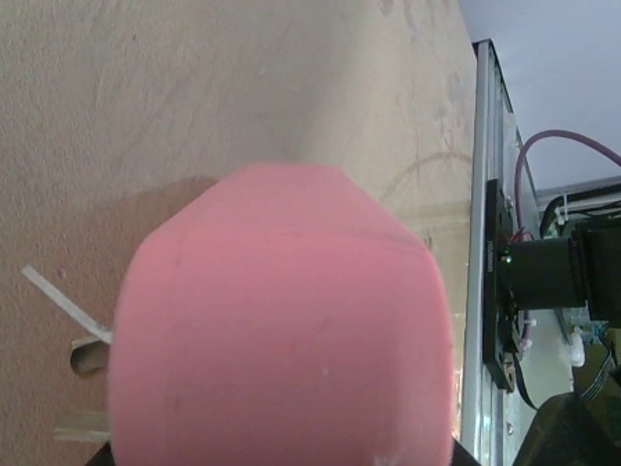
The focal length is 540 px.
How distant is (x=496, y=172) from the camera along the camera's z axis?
593 millimetres

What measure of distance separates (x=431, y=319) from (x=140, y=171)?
9.9cm

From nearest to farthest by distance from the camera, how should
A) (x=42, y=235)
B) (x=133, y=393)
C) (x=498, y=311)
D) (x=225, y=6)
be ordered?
1. (x=133, y=393)
2. (x=42, y=235)
3. (x=225, y=6)
4. (x=498, y=311)

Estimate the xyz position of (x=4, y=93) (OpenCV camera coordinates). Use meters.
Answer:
(-0.064, -0.029, 0.109)

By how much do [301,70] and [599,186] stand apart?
30.26 inches

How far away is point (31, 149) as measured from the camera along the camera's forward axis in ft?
0.370

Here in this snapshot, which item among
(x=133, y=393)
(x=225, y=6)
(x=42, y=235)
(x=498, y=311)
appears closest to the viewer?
(x=133, y=393)

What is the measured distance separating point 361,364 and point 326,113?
0.196 meters

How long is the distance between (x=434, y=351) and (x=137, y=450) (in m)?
0.036

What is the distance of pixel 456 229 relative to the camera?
0.424m

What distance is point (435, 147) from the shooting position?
40.5 cm

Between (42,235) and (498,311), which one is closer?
(42,235)

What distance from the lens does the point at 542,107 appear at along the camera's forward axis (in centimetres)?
75.8

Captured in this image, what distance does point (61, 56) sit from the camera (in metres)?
0.123

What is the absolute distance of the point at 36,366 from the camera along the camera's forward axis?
10.8 centimetres

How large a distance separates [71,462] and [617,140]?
855 mm

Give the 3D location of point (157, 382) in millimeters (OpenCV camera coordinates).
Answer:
(-17, 17, 59)

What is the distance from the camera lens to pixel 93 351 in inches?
4.75

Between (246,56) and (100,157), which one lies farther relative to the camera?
(246,56)

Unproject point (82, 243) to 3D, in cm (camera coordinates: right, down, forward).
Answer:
(-5.3, 0.2, 12.1)

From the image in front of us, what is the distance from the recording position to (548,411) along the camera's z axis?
184mm

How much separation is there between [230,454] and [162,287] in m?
0.020

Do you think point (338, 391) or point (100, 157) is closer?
point (338, 391)
